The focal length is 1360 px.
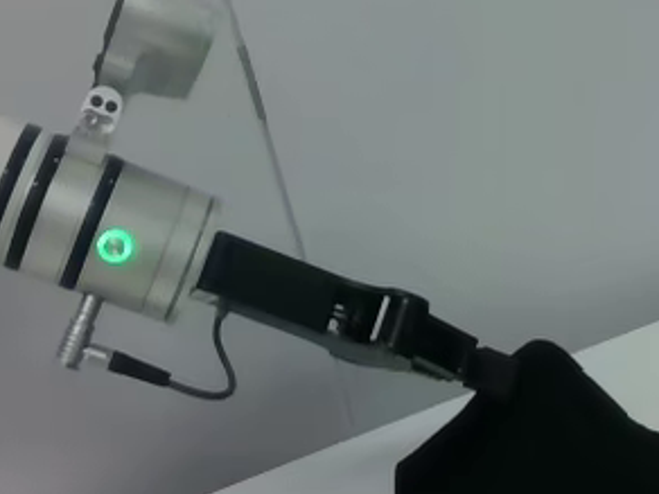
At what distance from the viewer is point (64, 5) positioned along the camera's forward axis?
2.466ft

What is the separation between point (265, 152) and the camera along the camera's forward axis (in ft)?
2.610

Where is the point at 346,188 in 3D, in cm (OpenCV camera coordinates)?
(1.0, -3.5, 81.2)

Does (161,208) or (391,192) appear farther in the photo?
(391,192)

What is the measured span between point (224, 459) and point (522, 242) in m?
0.223

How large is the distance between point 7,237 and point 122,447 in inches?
12.39

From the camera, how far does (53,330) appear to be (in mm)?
771

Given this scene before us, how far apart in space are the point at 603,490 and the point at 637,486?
14 millimetres

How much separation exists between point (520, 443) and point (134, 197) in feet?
0.655

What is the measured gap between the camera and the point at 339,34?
2.594 ft

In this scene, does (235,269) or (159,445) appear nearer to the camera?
(235,269)

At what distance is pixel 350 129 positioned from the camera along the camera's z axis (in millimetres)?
805

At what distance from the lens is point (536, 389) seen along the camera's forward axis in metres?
0.594

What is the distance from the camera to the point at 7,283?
2.490ft

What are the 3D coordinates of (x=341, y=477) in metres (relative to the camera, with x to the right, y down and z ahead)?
(0.007, 0.121, 0.727)

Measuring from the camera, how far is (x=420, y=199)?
824mm

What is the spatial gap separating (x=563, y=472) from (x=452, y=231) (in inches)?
11.13

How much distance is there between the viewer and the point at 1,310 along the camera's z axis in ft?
2.487

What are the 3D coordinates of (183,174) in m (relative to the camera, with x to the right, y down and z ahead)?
(-0.083, -0.041, 0.788)

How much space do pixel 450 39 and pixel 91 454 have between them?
0.317 m

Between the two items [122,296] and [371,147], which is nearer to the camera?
[122,296]
